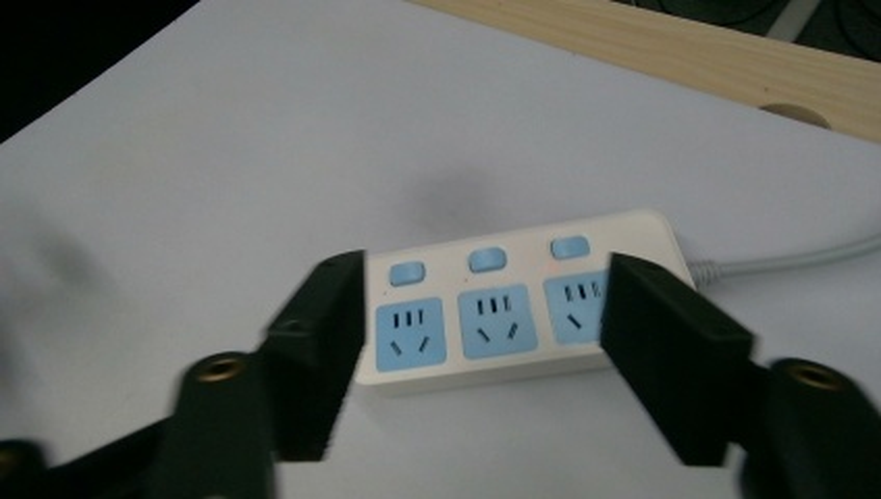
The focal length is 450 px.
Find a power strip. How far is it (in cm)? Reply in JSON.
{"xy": [485, 304], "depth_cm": 21.7}
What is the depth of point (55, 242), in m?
0.35
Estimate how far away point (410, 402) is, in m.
0.23
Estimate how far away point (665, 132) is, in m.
0.28
